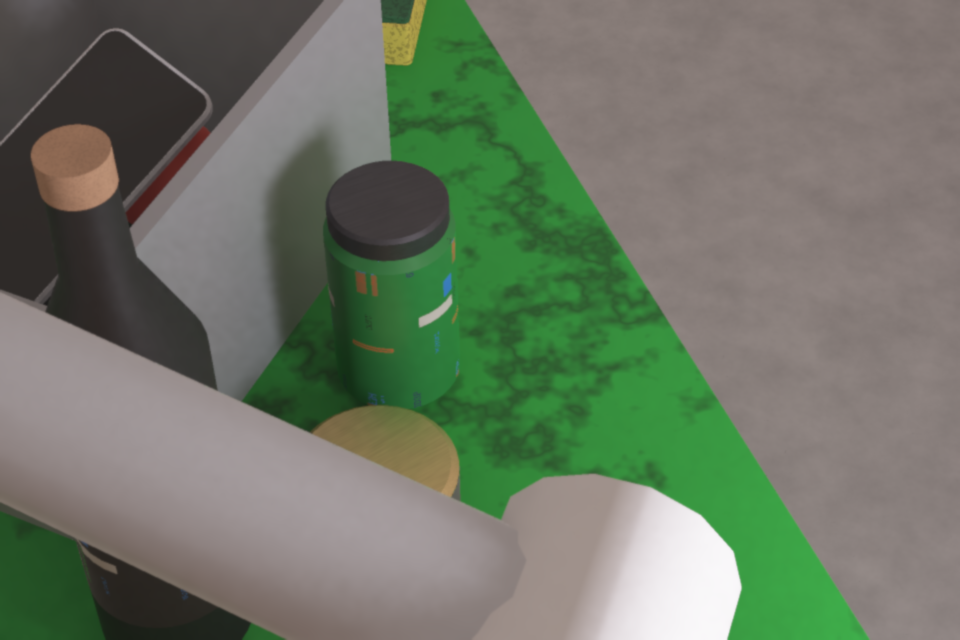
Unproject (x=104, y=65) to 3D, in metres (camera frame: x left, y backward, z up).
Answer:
(0.191, -0.939, 0.129)

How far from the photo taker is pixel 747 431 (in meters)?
2.160

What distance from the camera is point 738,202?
242.7cm

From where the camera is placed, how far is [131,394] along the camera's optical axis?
0.550 m

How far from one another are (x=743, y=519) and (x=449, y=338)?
0.589 ft

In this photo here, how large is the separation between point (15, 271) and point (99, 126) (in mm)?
85

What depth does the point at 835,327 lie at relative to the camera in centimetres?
227.1

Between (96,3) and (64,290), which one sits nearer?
(64,290)

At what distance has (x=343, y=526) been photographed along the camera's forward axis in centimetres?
53.1

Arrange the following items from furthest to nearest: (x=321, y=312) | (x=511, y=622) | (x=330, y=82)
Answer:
(x=321, y=312)
(x=330, y=82)
(x=511, y=622)

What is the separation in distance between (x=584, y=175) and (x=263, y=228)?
1.530m

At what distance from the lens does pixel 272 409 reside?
39.47 inches

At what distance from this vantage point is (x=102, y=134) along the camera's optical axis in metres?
0.701

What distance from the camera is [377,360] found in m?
0.966

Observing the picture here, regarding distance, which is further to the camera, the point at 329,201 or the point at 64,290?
the point at 329,201

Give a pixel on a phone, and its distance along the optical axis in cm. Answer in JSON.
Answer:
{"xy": [114, 104], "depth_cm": 93.3}

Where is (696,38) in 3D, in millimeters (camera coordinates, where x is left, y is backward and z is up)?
(-312, -2665, 406)

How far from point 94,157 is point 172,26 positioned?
1.360 feet
